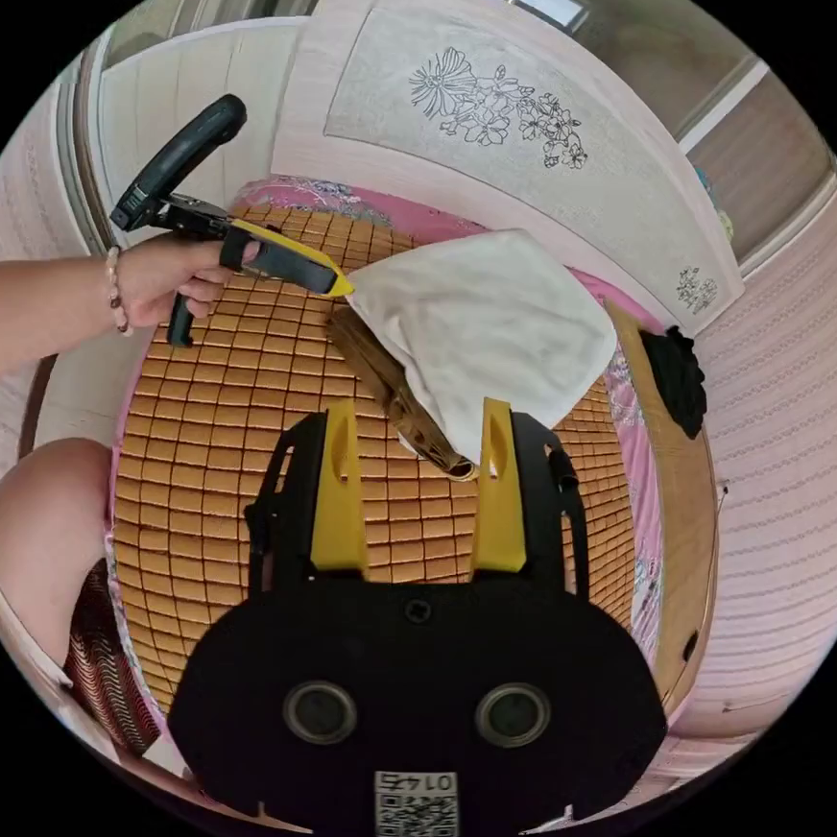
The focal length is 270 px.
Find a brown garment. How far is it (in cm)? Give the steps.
Position in the image: (362, 350)
Edges: (334, 312), (462, 480)
Span in pixels = √((462 - 334)² + (480 - 312)²) = 211 px
True span ≈ 27.1 cm
Depth = focal length × true span / span in pixels = 270 × 27.1 / 211 = 34.7 cm
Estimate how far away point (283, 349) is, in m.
0.317
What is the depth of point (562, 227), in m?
0.594
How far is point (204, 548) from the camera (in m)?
0.206
